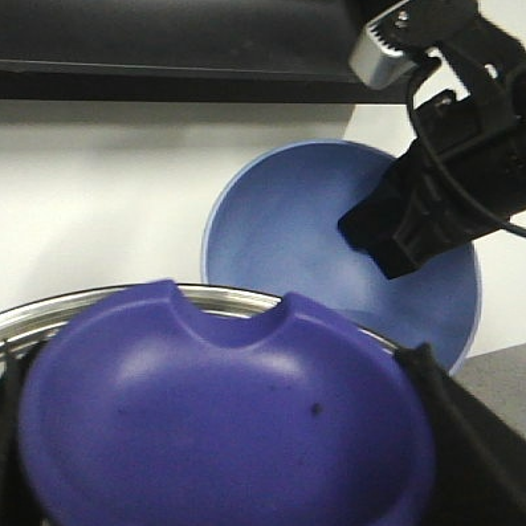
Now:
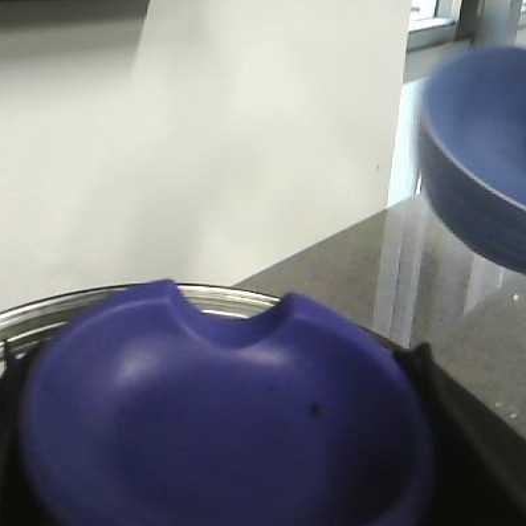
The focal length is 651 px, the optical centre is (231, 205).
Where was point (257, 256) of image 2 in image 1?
hidden
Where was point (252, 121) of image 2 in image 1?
hidden
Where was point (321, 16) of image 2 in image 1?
hidden
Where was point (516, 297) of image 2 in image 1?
out of view
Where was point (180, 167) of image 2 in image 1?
hidden
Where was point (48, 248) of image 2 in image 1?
hidden
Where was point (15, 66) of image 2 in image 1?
[241, 152]
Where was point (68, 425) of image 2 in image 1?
on the gripper
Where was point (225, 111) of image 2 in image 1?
hidden
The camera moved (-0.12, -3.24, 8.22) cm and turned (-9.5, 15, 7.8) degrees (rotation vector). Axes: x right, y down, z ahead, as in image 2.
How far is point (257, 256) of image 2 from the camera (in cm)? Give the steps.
In image 1: hidden, so can't triangulate
Depth by eye ≈ 68.6 cm
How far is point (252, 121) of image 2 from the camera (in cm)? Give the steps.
In image 1: hidden, so can't triangulate
Depth by eye ≈ 61.3 cm
